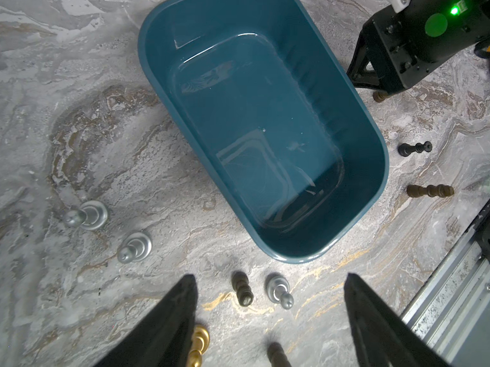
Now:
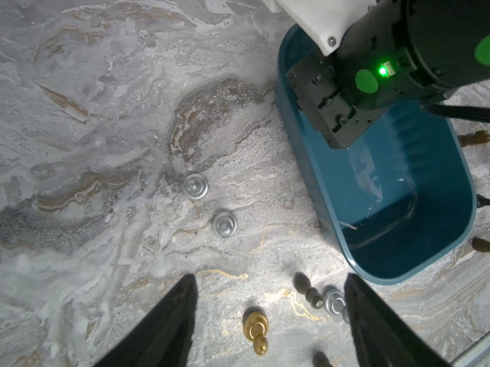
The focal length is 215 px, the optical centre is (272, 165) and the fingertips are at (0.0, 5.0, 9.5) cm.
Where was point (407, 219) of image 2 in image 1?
[338, 185]
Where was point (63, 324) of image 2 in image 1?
out of view
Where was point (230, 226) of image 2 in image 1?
[141, 247]
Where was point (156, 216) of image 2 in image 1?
[51, 260]
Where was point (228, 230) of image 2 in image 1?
[135, 253]
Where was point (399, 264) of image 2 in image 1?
[328, 233]
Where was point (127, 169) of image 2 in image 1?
[1, 218]
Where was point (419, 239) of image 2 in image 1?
[345, 204]
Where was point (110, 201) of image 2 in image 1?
out of view
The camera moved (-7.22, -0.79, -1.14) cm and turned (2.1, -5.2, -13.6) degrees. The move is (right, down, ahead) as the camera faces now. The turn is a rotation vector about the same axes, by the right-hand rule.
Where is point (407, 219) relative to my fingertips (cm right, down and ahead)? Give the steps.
Same point in image 1: (338, 185)
Lens distortion: small
With the camera's turn undone = (338, 185) rotated by (-2.1, 5.2, 13.6) degrees = (352, 212)
Disparity in x = 352 - 407 = -55 px
Pixels from centre = 352 - 272 = 80 px
Depth = (focal length * move right - pixels from centre * move ahead) / disparity = (215 * (-7.22) - 80 * (-1.14)) / (-55) = (-1552.3 - (-91.2)) / (-55) = -1461.1 / (-55) = 26.6 cm
Right of the camera: about 16.7 cm
Down from the camera: about 6.2 cm
Offset = (right, down, depth) - fingertips = (16.7, 6.2, 26.6) - (0.0, 5.0, 9.5) = (16.7, 1.2, 17.1) cm
Between the fingers? no
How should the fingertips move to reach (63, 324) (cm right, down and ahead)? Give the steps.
Same point in image 1: out of view, so can't triangulate
Depth by eye: about 18.6 cm
Right of the camera: about -18.2 cm
Down from the camera: about 13.0 cm
Offset = (right, down, depth) - fingertips = (-18.2, 13.0, 18.6) - (0.0, 5.0, 9.5) = (-18.2, 8.0, 9.1) cm
Between the fingers? no
